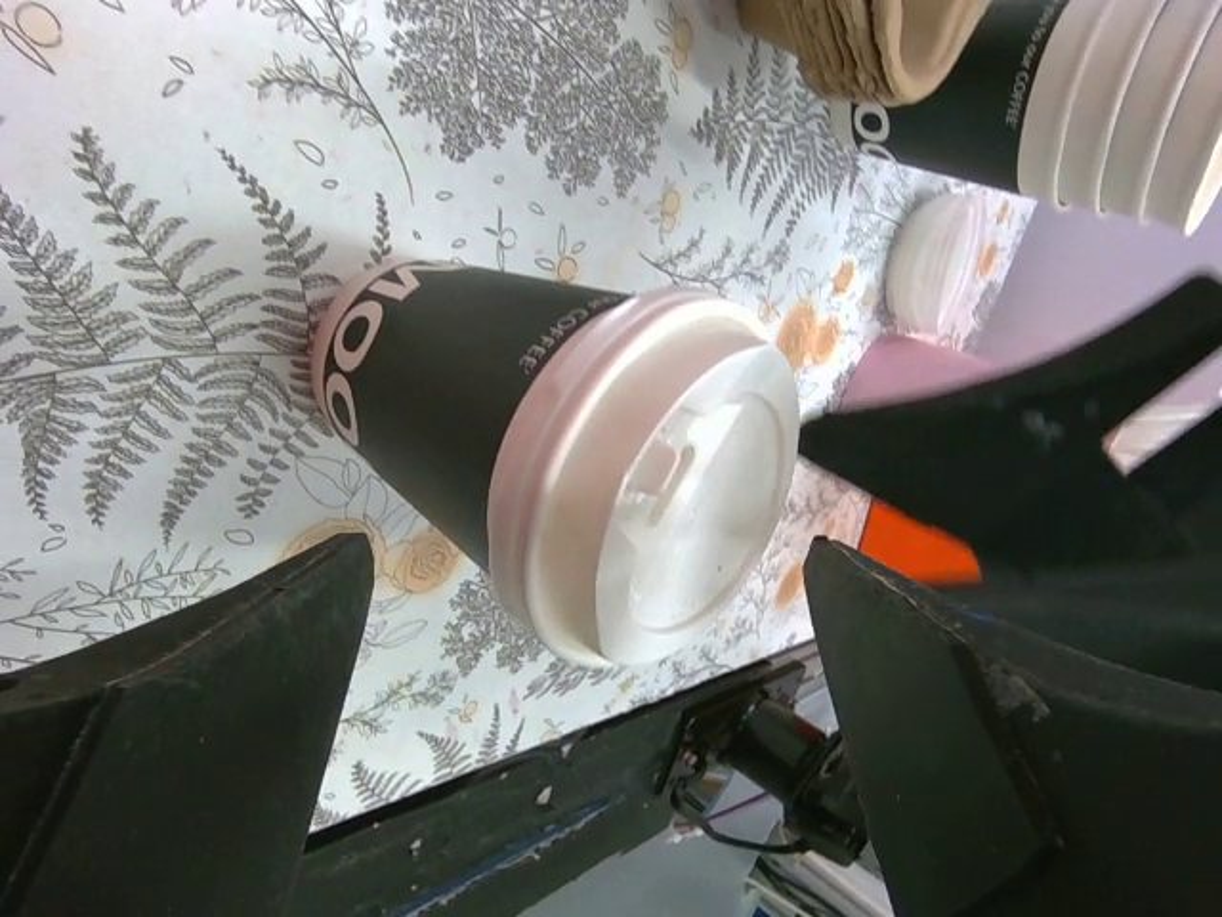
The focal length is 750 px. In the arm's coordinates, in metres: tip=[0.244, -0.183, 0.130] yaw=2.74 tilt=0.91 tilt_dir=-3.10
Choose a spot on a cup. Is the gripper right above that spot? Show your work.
Cup: pixel (596, 440)
Where the gripper would land: (431, 471)
Offset right in the image ≈ 0.002 m
Offset up in the image ≈ 0.025 m
Image right, in the arm's axes = (cos(yaw), sin(yaw)) = (cos(2.74), sin(2.74)) = (-0.920, 0.391)
Image up, in the arm's axes = (-sin(yaw), cos(yaw)) = (-0.391, -0.920)
Move = offset right × image right + offset up × image up = 0.002 × (-0.920, 0.391) + 0.025 × (-0.391, -0.920) = (-0.012, -0.022) m
Goal = tip + move = (0.244, -0.183) + (-0.012, -0.022) = (0.232, -0.205) m
Distance to move = √((-0.012)² + (-0.022)²) = 0.025 m
Lined up (within 0.02 m)? 0.025 ≥ 0.02, so no
